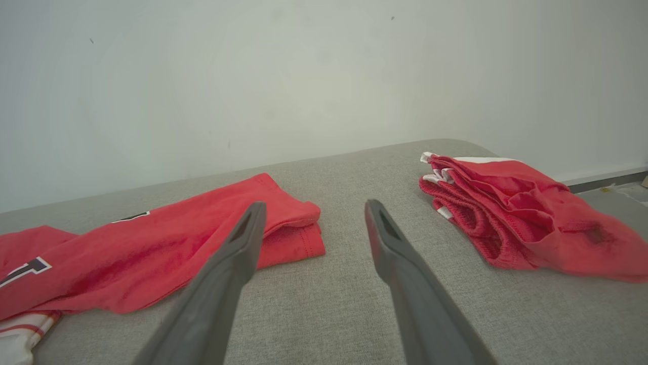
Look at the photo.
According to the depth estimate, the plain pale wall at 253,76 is 51.0 cm from the camera.
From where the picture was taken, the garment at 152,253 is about 21.7 cm away.
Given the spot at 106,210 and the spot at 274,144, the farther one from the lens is the spot at 274,144.
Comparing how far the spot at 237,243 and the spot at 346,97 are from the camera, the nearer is the spot at 237,243.
